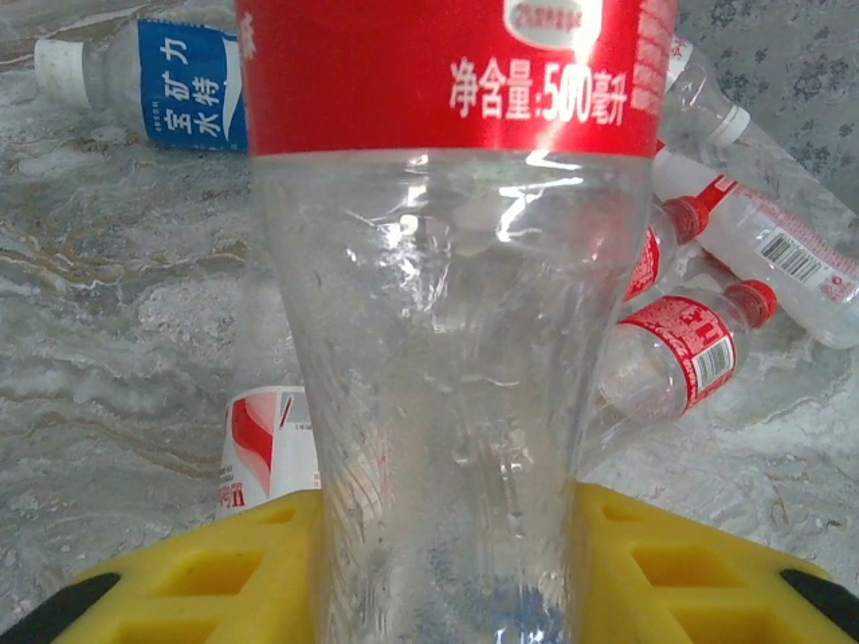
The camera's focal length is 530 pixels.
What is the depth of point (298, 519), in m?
0.078
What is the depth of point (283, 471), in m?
0.188
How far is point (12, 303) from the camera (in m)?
0.243
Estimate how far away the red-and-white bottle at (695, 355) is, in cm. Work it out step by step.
Physical size: about 5.7 cm
Endpoints: (656, 300), (718, 386)
Size in the image = sqrt((718 - 656)^2 + (386 - 300)^2) = 106 px
Depth = focal length * physical size / size in the image = 530 * 5.7 / 106 = 28.5 cm
